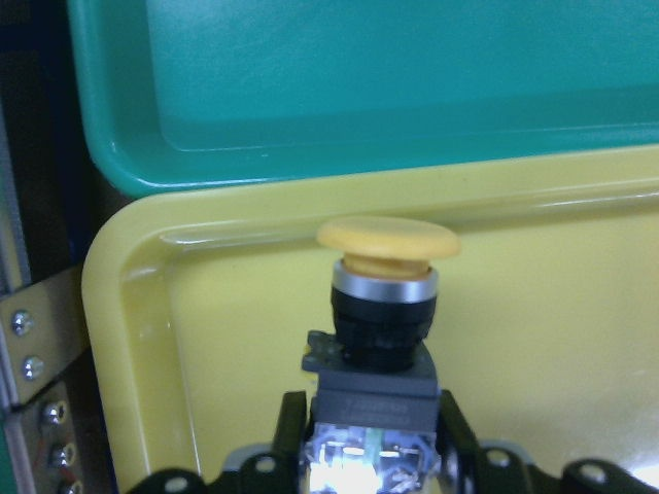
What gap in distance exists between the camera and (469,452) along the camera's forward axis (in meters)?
0.12

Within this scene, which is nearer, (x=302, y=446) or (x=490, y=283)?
(x=302, y=446)

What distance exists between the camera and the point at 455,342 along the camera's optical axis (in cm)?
21.9

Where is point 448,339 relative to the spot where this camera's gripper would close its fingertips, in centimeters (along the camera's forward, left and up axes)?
(5.8, -4.1, 1.6)

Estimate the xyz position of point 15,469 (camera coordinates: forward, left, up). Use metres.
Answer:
(0.144, 0.096, -0.068)

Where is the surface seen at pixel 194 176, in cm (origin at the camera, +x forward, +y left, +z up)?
(18.3, 5.3, 2.7)

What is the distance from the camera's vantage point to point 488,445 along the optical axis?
0.12 m

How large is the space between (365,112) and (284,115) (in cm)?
3.4

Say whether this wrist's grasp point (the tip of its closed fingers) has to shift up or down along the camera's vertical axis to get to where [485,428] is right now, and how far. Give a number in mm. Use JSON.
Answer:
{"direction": "down", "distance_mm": 28}

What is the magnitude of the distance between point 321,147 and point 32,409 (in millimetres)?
136

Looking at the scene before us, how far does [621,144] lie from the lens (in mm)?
187

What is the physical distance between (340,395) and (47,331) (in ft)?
0.34

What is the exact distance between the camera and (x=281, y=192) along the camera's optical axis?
0.584 ft

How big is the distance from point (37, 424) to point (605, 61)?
0.25 m

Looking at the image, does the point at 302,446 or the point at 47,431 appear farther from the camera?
the point at 47,431

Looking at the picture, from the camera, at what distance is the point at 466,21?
19.7 cm

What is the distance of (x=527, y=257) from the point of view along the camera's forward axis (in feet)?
0.70

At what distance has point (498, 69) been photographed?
201mm

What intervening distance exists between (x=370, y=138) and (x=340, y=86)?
0.02 meters

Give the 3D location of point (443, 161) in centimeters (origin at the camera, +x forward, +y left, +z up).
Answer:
(18.4, -4.3, 3.3)

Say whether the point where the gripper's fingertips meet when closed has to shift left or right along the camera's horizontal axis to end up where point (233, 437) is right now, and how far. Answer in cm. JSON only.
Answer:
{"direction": "left", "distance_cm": 5.7}

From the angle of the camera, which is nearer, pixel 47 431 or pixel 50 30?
pixel 47 431

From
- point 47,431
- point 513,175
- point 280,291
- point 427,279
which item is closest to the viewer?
point 427,279

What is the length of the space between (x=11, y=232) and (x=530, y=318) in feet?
0.68

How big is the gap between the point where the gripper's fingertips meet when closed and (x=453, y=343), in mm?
74

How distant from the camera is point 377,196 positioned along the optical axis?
0.590 feet

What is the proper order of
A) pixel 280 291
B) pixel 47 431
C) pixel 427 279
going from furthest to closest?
pixel 280 291, pixel 47 431, pixel 427 279
